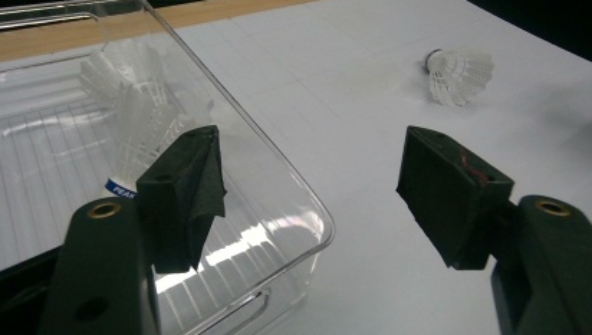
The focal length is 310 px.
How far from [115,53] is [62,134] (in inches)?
3.24

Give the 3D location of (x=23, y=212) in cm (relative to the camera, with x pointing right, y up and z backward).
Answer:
(-17.7, -2.9, -20.1)

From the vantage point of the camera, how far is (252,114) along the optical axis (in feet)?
0.95

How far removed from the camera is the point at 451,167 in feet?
0.27

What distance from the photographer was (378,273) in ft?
0.67

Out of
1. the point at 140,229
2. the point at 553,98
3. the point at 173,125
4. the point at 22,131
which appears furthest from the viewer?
the point at 553,98

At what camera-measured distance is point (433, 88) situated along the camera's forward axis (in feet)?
1.11

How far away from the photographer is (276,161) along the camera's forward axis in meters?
0.16

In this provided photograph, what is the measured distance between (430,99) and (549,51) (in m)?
0.27

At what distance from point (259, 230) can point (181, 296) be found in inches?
2.45

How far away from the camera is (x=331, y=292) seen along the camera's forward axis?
0.633ft

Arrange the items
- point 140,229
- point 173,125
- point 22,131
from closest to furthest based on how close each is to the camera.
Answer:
point 140,229
point 173,125
point 22,131

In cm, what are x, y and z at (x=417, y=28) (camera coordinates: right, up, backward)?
(17.5, 20.1, -44.8)

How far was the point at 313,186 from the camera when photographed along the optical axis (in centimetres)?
24.5

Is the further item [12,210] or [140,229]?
[12,210]

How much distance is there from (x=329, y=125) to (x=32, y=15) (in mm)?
240

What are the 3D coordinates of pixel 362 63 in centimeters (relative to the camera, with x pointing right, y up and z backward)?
(7.9, 12.2, -36.7)

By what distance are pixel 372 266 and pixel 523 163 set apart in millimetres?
196

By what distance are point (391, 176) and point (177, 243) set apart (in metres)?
0.21

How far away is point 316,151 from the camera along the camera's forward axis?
269mm

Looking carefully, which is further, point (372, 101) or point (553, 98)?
point (553, 98)

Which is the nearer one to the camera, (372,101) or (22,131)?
(22,131)

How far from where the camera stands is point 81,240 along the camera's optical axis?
63mm
